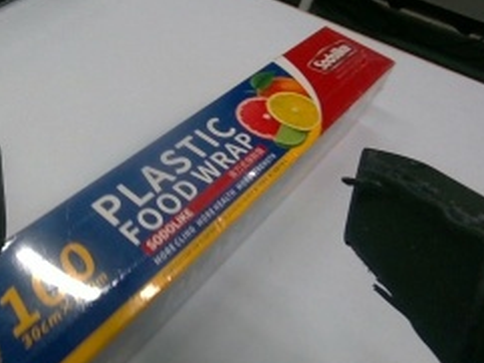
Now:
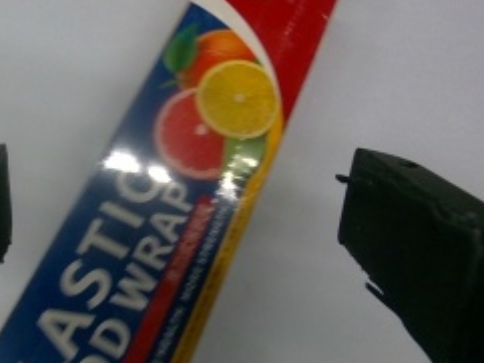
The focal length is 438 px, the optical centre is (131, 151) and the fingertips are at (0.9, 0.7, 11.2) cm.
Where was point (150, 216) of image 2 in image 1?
[224, 143]
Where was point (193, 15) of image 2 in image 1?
[273, 67]
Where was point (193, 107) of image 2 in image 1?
[264, 105]
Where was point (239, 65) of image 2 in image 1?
[298, 96]
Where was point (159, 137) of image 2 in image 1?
[238, 112]
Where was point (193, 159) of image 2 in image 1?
[258, 127]
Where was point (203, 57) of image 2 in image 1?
[275, 86]
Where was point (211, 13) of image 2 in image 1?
[285, 69]
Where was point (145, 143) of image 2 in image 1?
[228, 112]
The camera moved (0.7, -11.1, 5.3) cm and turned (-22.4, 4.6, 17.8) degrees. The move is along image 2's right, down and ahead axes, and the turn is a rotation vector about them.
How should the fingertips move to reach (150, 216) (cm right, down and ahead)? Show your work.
Match in image 1: (224, 143)
Lens distortion: small
With the camera's turn undone = (224, 143) rotated by (22.4, -4.6, -17.8) degrees = (160, -61)
Parallax in y = -61 - 216 = -277 px
Pixels from centre = -61 - 151 = -212 px
Depth = (focal length * move down - pixels from centre * move ahead) / parallax = (438 * (-11.1) - (-212) * 5.3) / (-277) = (-4861.8 - (-1123.6)) / (-277) = -3738.2 / (-277) = 13.5 cm
Right of the camera = (x - centre x) * depth / focal length = (150 - 131) * 13.5 / 438 = 0.6 cm
Down from the camera = (y - centre y) * depth / focal length = (216 - 151) * 13.5 / 438 = 2.0 cm
Offset = (right, down, depth) - fingertips = (0.6, 2.0, 13.5) - (0.9, 0.7, 11.2) = (-0.3, 1.3, 2.3) cm
Would closing now pinch that exact spot? no
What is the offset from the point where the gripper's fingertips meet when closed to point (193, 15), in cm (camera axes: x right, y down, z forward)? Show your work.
Match in image 1: (273, 67)
Lens distortion: small
With the camera's turn undone = (273, 67) rotated by (22.4, -4.6, -17.8) degrees = (191, -173)
Parallax in y = -173 - 15 = -188 px
Pixels from centre = -173 - 151 = -324 px
Depth = (focal length * move down - pixels from centre * move ahead) / parallax = (438 * (-11.1) - (-324) * 5.3) / (-188) = (-4861.8 - (-1717.2)) / (-188) = -3144.6 / (-188) = 16.7 cm
Right of the camera = (x - centre x) * depth / focal length = (193 - 131) * 16.7 / 438 = 2.4 cm
Down from the camera = (y - centre y) * depth / focal length = (15 - 151) * 16.7 / 438 = -5.2 cm
Offset = (right, down, depth) - fingertips = (2.4, -5.2, 16.7) - (0.9, 0.7, 11.2) = (1.5, -5.9, 5.5) cm
Would closing now pinch that exact spot? no
